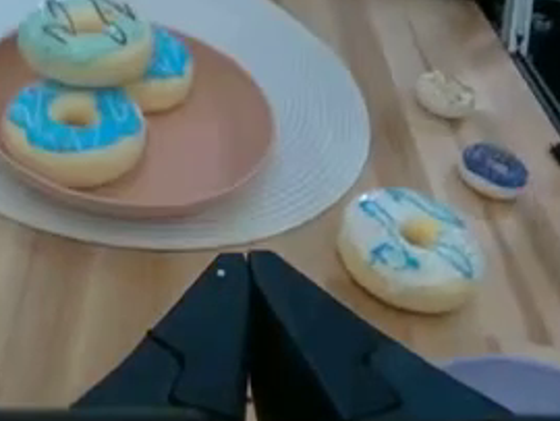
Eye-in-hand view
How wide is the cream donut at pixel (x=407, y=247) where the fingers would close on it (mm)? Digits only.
80
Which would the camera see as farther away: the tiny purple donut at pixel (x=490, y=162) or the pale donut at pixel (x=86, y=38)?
tiny purple donut
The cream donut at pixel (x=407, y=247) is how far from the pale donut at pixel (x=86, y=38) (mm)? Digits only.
220
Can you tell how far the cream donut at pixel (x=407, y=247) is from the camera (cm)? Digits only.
37.3
